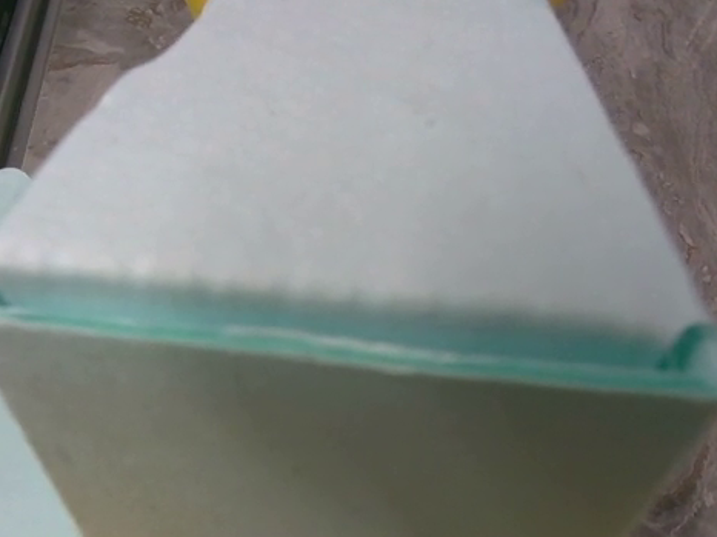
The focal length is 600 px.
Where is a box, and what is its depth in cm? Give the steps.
Position in the image: (348, 176)
Edges: (61, 497), (631, 163)
Apparent size = √((631 - 61)² + (497 - 163)²) = 661 px
True size ≈ 4.9 cm
Distance = focal length × true size / apparent size = 600 × 4.9 / 661 = 4.4 cm
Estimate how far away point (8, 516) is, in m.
0.211
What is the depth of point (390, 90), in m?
0.049
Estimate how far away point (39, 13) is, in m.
0.407
